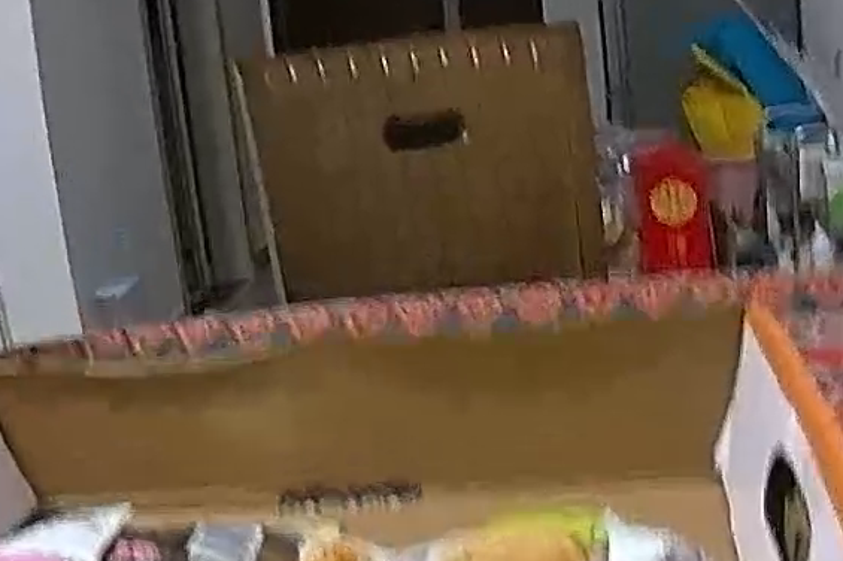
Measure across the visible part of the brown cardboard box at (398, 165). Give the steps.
Physical size ≈ 37.2 cm
Endpoints: (260, 179), (593, 147)
Size in pixels = √((593 − 260)² + (179 − 147)²) = 335 px
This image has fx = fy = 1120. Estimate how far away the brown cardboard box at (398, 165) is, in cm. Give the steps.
Depth = focal length × physical size ÷ size in pixels = 1120 × 37.2 ÷ 335 = 124.4 cm
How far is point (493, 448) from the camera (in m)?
0.430
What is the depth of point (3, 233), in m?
2.716
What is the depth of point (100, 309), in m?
2.940
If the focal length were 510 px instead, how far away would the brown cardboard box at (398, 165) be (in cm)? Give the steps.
Depth = focal length × physical size ÷ size in pixels = 510 × 37.2 ÷ 335 = 56.6 cm
